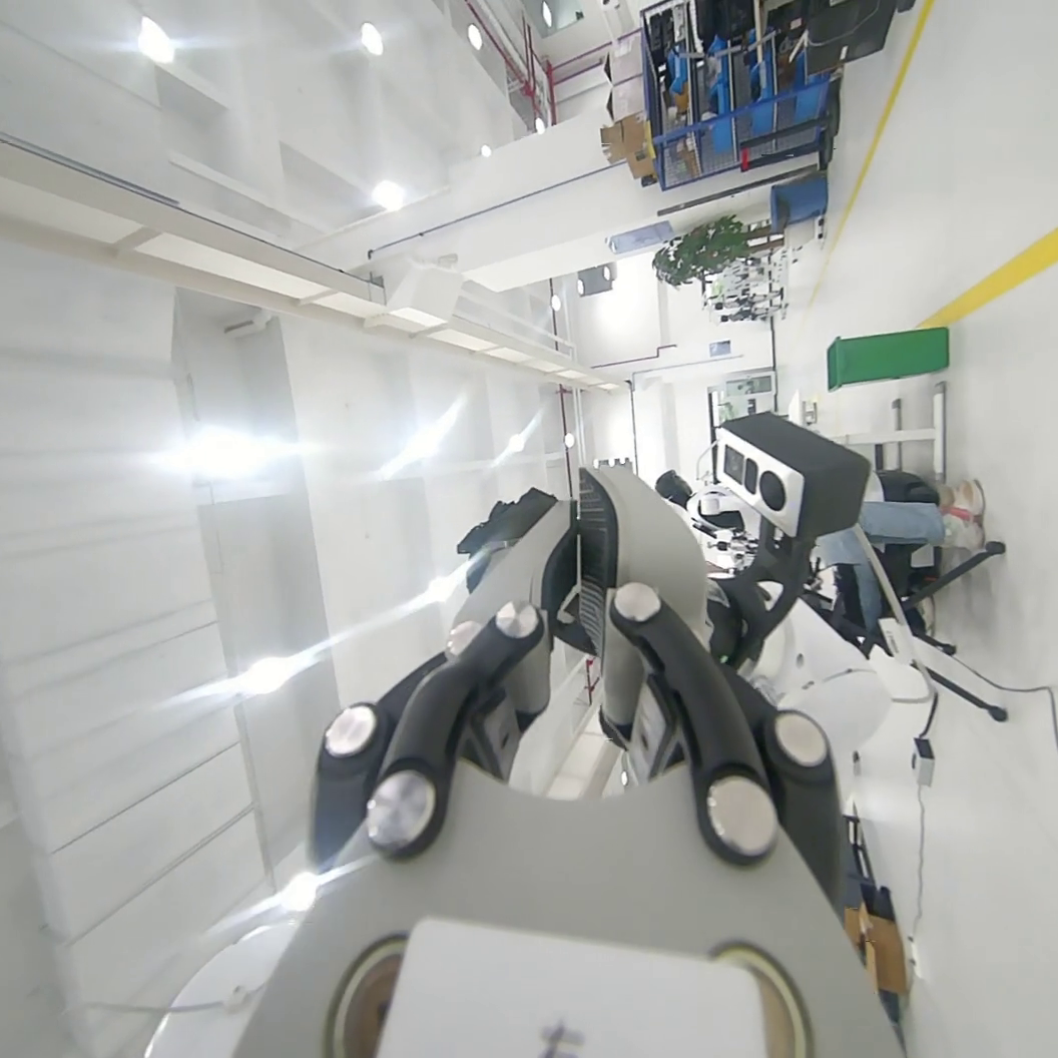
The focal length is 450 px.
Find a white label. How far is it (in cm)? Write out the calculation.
Pixel: (477, 990)
Edge pixels: (397, 988), (756, 988)
Size in the image = 756 − 397 = 359 px
Real size ≈ 3.6 cm
Depth = focal length × real size ÷ size in the image = 450 × 3.6 ÷ 359 = 4.5 cm
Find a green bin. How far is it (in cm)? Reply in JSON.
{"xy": [904, 354], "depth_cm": 207.5}
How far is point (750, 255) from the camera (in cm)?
499.7
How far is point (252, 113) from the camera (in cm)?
381.6
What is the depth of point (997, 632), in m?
1.729
